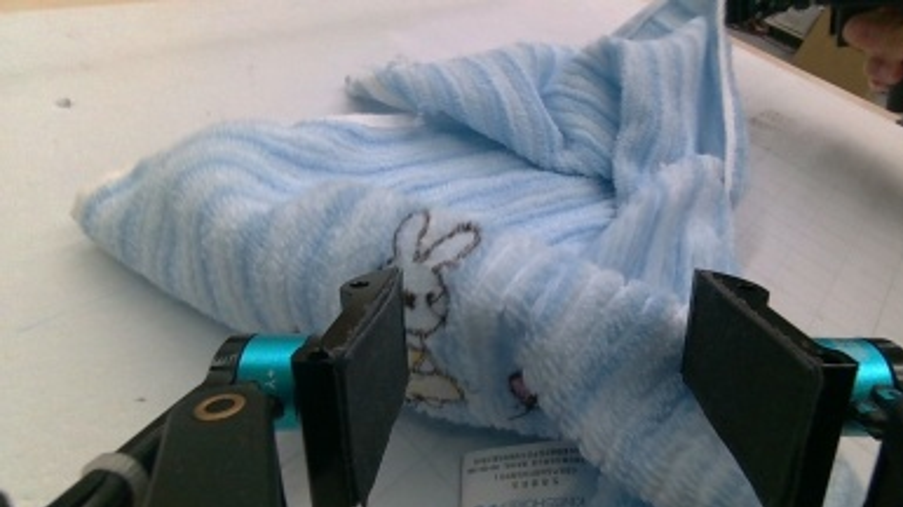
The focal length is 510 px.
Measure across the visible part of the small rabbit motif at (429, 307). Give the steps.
True span ≈ 4.5 cm
Opposite edges: (420, 401), (438, 228)
Apparent span = √((438 − 420)² + (401 − 228)²) = 174 px
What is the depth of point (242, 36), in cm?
29.2
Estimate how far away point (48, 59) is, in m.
0.236
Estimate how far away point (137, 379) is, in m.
0.142
